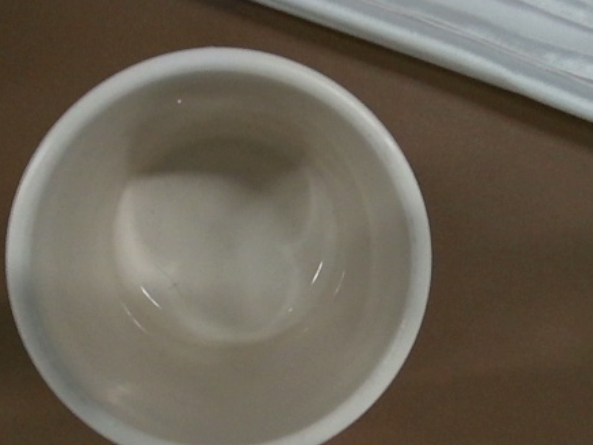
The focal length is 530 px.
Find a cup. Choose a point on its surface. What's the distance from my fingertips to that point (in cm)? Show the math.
Where the fingertips would meet: at (242, 444), depth ≈ 16.4 cm
Cup: at (221, 236), depth ≈ 20.2 cm
Forward = object depth − fingertip depth = 20.2 − 16.4 = 3.8 cm
Right of the fingertips ≈ -1.0 cm
Down from the fingertips ≈ -6.6 cm
Straight-line distance = √(forward² + right² + down²) = √(3.8² + (-1.0)² + (-6.6)²) = 7.7 cm
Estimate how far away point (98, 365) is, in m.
0.143
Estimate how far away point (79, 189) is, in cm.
15.0
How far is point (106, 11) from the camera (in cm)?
22.3
